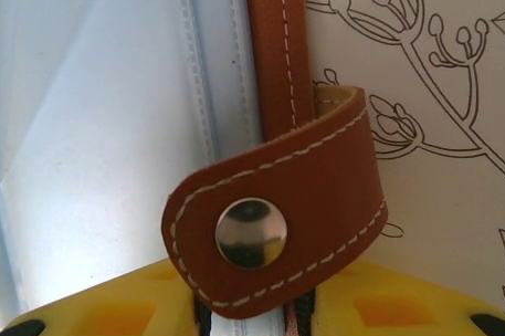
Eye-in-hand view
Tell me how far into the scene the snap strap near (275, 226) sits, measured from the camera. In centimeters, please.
The camera is 6 centimeters from the snap strap near (275, 226).
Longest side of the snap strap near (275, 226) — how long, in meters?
around 0.04 meters
